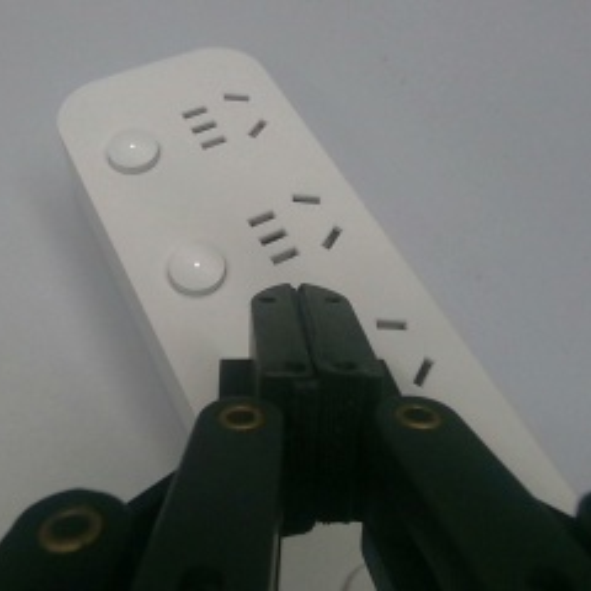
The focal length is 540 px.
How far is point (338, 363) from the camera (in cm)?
7.6
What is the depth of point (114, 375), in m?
0.15
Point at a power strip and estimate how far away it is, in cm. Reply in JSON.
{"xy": [227, 213], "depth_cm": 14.1}
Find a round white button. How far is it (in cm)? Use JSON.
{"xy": [134, 151], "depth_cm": 14.7}
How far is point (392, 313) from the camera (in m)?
0.13
